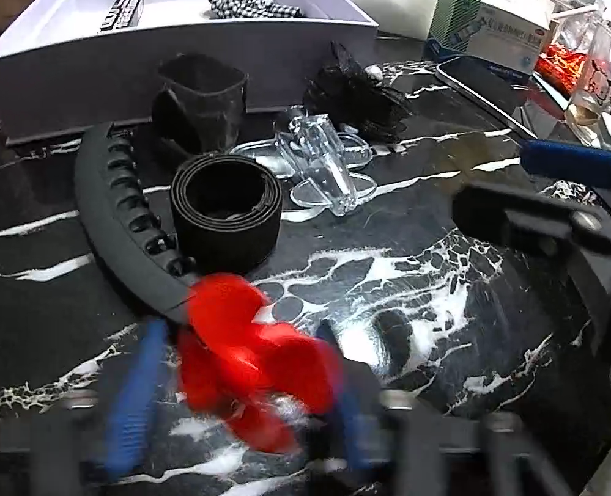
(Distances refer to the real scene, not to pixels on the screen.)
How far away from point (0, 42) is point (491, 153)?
31.8 cm

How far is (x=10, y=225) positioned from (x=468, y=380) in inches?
8.36

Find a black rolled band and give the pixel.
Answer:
(226,208)

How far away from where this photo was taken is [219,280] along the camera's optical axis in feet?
0.330

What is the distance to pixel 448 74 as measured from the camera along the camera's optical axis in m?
0.277

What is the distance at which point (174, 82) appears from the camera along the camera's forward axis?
14.4 cm

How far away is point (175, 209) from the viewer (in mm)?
128

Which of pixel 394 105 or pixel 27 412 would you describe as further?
pixel 394 105

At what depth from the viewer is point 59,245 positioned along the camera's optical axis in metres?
0.136

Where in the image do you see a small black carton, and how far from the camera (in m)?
[122, 13], 0.243 m

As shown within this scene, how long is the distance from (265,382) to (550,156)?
0.158 meters

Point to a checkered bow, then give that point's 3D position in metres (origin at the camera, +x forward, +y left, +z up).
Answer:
(247, 0), at (0.277, 0.042, 0.218)

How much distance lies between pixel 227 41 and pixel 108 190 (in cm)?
9.8

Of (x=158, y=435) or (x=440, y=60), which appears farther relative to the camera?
(x=440, y=60)

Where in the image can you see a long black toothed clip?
(119, 214)

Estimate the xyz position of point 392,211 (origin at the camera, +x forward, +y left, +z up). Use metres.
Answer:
(0.179, -0.043, 0.017)

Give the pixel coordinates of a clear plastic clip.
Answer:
(320, 165)

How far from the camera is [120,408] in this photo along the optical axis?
0.237 feet

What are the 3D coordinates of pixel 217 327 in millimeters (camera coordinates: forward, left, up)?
(99, 24, -22)

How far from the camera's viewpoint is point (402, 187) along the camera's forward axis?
0.191 m

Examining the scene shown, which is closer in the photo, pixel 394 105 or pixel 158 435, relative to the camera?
pixel 158 435

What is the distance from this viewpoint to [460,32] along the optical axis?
11.39 inches

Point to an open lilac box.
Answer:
(93, 71)
